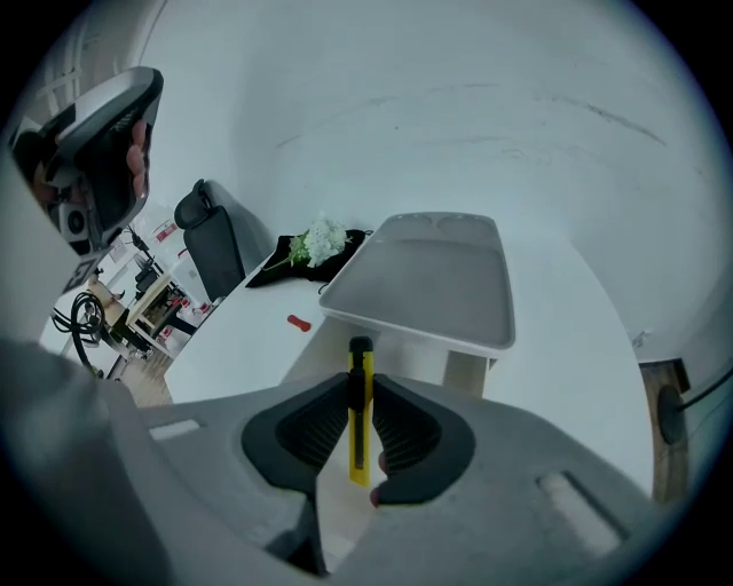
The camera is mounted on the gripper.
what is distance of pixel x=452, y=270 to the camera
~18.5 cm.
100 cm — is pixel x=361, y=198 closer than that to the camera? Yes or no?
Yes.
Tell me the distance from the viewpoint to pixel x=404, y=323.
~15.5 cm.
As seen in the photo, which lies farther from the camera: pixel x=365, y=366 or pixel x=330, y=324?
Pixel x=330, y=324.
